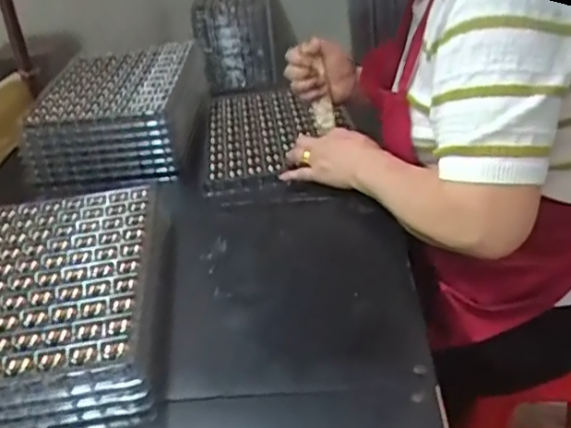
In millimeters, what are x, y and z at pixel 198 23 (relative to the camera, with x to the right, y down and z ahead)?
(-349, -765, 2559)

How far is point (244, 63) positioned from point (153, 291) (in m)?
2.08

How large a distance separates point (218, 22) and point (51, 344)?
217.7cm

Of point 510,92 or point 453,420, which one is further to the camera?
point 453,420

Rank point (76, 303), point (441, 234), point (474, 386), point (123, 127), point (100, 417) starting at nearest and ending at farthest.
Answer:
point (100, 417)
point (76, 303)
point (441, 234)
point (474, 386)
point (123, 127)

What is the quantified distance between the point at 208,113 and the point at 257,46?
4.788ft

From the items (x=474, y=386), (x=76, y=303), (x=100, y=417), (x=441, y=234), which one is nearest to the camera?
(x=100, y=417)

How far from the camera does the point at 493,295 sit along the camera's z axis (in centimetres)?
73.8

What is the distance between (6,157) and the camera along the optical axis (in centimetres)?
110.1

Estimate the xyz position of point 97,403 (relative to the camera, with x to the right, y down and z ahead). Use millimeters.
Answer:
(-162, 163, 544)

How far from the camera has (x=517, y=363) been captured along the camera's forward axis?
78.3 cm

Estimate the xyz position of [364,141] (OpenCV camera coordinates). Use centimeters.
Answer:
(10.6, -9.7, 85.8)

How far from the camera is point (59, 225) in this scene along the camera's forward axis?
0.77 meters

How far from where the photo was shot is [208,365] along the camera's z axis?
61.0 cm

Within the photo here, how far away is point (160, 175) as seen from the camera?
1.01 meters

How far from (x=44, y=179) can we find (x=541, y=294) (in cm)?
73.4

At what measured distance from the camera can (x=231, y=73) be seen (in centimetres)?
262.6

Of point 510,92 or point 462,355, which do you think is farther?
point 462,355

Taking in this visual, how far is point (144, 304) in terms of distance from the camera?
0.62 meters

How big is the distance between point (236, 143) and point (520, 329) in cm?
53.8

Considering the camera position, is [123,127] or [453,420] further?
[123,127]

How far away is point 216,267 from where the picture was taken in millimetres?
740

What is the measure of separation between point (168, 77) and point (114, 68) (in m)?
0.13
